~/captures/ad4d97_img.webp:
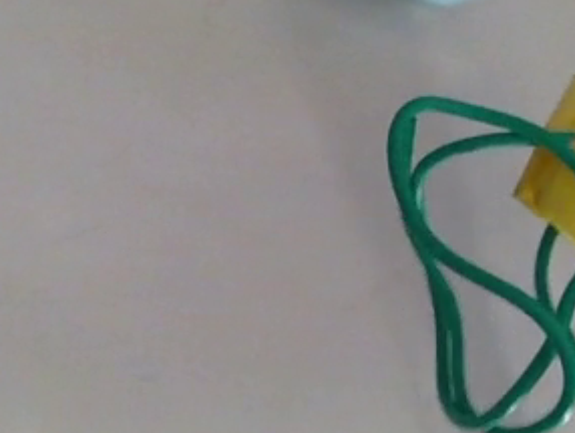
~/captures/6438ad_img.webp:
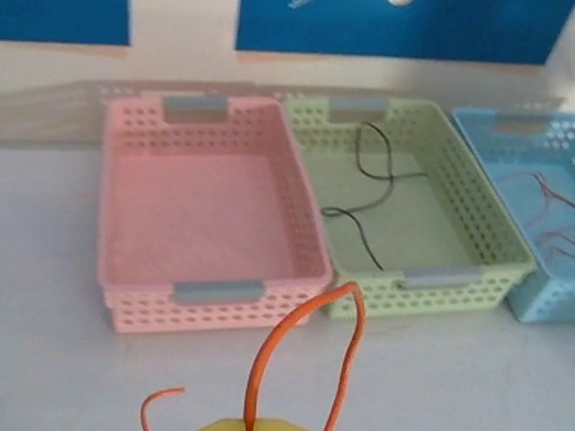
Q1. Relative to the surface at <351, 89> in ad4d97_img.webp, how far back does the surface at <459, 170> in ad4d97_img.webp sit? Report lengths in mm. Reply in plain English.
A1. The surface at <459, 170> in ad4d97_img.webp is farther by 71 mm.

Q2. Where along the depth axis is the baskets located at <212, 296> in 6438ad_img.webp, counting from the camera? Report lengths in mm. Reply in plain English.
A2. The depth is 520 mm.

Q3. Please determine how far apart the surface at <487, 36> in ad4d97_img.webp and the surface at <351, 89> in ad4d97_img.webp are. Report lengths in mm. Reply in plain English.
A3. About 193 mm.

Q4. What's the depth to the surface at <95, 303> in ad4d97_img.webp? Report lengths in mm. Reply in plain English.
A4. Depth: 294 mm.

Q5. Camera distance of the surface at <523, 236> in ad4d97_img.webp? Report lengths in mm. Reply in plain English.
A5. Depth: 574 mm.

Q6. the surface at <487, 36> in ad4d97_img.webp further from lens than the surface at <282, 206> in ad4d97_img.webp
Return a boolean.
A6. true

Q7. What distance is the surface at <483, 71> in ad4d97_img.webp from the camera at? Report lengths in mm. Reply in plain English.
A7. 583 mm or so.

